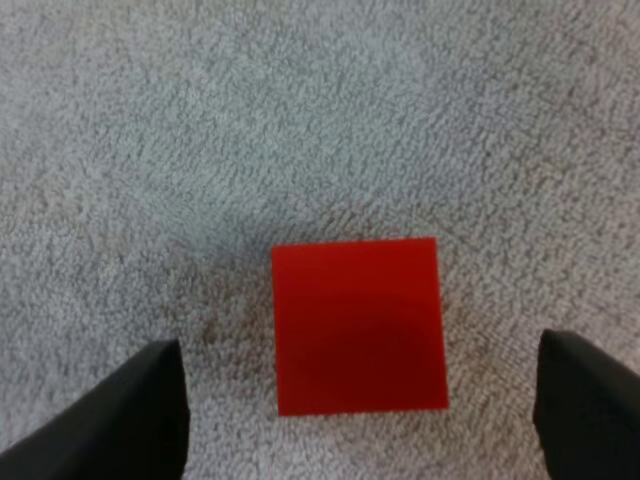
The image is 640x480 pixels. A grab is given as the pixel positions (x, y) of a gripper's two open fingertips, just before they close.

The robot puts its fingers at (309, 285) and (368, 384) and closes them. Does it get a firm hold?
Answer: No

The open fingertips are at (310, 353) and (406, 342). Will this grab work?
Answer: No

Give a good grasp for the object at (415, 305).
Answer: [[247, 326], [471, 321]]

